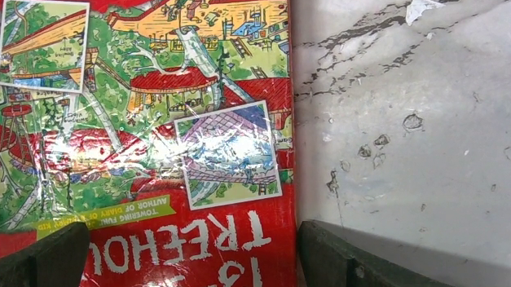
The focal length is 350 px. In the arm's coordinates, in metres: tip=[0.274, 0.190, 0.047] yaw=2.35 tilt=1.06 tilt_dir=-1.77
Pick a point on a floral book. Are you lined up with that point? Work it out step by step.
Floral book: at (140, 100)
Going straight down, the gripper lands at: (190, 227)
Offset right in the image ≈ -0.017 m
Offset up in the image ≈ 0.054 m
Image right, in the arm's axes = (cos(yaw), sin(yaw)) = (cos(2.35), sin(2.35)) = (-0.703, 0.711)
Image up, in the arm's axes = (-sin(yaw), cos(yaw)) = (-0.711, -0.703)
Move = offset right × image right + offset up × image up = -0.017 × (-0.703, 0.711) + 0.054 × (-0.711, -0.703) = (-0.026, -0.050) m
New position = tip + move = (0.274, 0.190) + (-0.026, -0.050) = (0.248, 0.140) m
Length of the move = √((-0.026)² + (-0.050)²) = 0.056 m
Lined up (within 0.02 m)? 0.056 ≥ 0.02, so no
